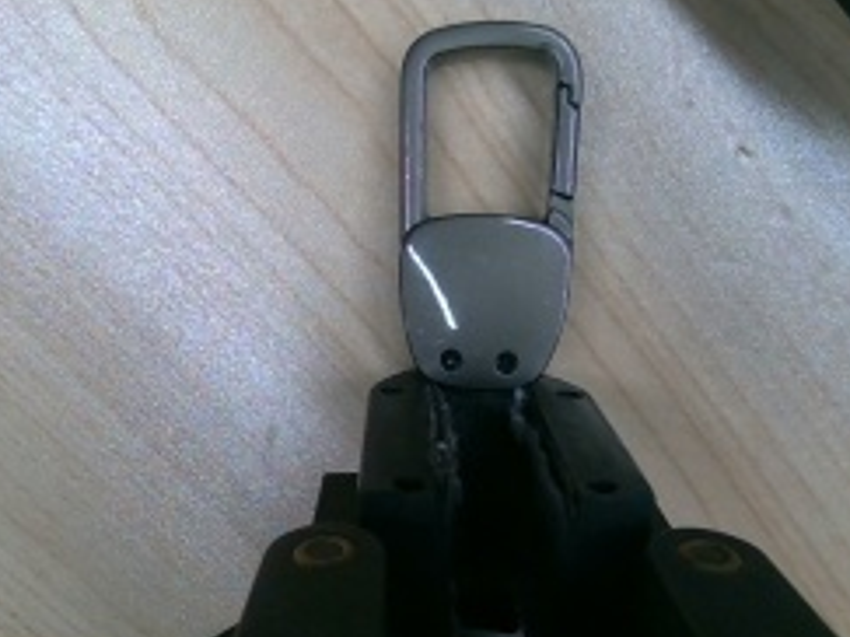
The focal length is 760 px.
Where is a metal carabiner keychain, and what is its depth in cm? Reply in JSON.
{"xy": [487, 260], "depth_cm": 8.1}
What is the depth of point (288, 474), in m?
0.110
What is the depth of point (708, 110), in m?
0.095
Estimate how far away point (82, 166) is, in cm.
9.8
